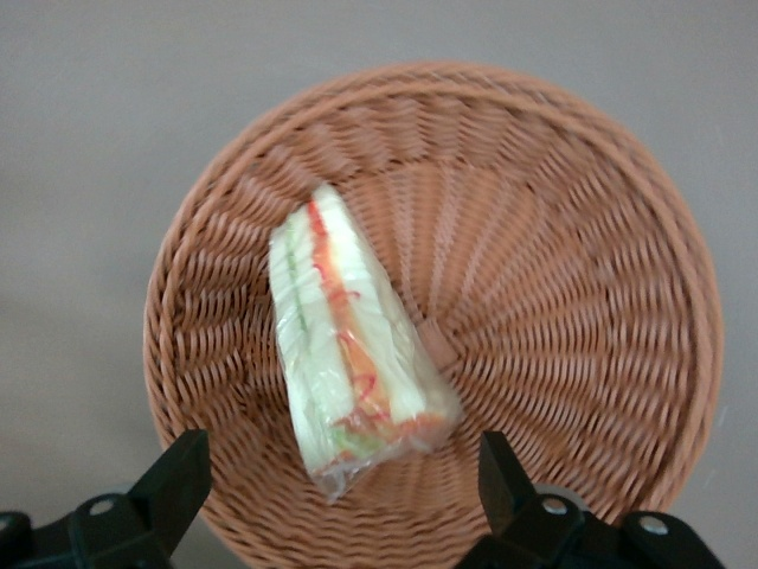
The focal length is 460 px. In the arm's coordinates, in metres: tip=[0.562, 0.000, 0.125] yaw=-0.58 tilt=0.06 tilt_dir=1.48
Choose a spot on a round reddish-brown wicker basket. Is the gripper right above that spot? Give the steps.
Round reddish-brown wicker basket: at (570, 237)
Where the gripper would land: (348, 437)
Gap right in the picture: about 0.117 m
Gap up in the picture: about 0.070 m
Picture right, in the arm's axes = (cos(yaw), sin(yaw)) = (cos(-0.58), sin(-0.58)) = (0.836, -0.548)
Picture up, in the arm's axes = (-sin(yaw), cos(yaw)) = (0.548, 0.836)
Move = gap right * picture right + gap up * picture up = 0.117 * (0.836, -0.548) + 0.070 * (0.548, 0.836) = (0.136, -0.006) m
Goal = tip + move = (0.562, 0.000) + (0.136, -0.006) = (0.698, -0.006) m
Distance to move = sqrt(0.136^2 + (-0.006)^2) = 0.136 m
Lined up (within 0.02 m)? 0.136 >= 0.02, so no
